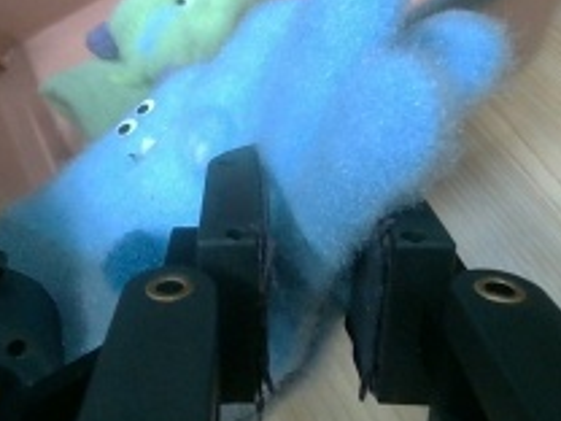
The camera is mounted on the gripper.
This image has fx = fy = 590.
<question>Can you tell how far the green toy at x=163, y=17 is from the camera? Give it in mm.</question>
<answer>249</answer>
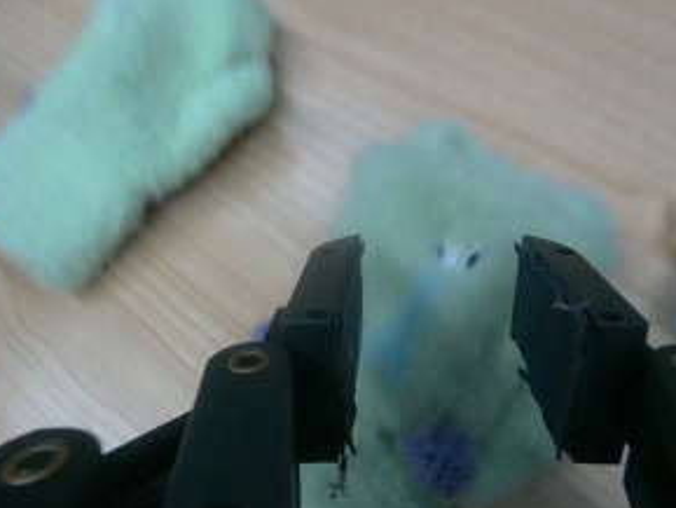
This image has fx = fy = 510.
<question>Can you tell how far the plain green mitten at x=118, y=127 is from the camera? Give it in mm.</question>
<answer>151</answer>
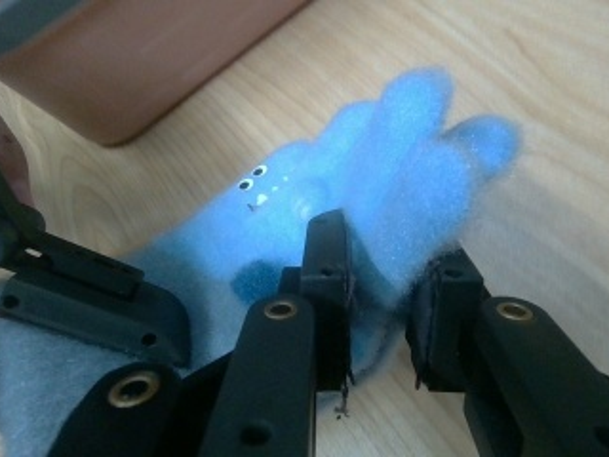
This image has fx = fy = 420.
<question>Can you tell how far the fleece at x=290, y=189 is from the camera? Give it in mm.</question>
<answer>117</answer>
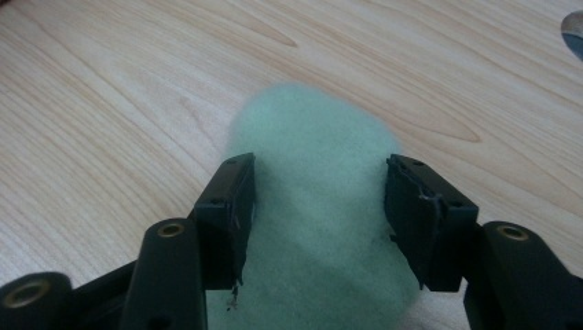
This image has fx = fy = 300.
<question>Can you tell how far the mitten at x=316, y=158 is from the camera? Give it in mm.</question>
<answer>94</answer>
